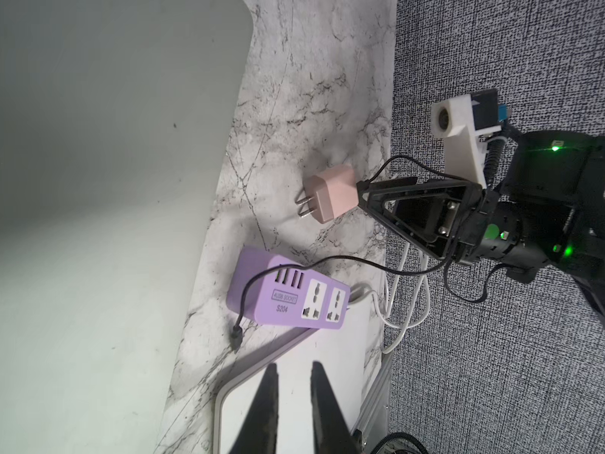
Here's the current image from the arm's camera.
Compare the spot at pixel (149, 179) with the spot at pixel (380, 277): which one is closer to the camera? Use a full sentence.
When the spot at pixel (149, 179) and the spot at pixel (380, 277) are compared by distance to the camera, the closer is the spot at pixel (149, 179).

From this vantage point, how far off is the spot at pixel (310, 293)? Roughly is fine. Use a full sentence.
The spot at pixel (310, 293) appears at a camera distance of 9in.

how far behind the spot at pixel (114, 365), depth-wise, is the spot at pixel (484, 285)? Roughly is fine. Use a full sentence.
Seen from the camera, the spot at pixel (484, 285) lies further off than the spot at pixel (114, 365) by about 15in.

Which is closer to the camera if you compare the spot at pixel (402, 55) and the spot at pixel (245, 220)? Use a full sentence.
Out of the spot at pixel (402, 55) and the spot at pixel (245, 220), closest to the camera is the spot at pixel (245, 220).

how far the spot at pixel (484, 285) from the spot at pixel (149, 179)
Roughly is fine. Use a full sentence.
In the real scene, the spot at pixel (484, 285) and the spot at pixel (149, 179) are separated by 22in, point to point.

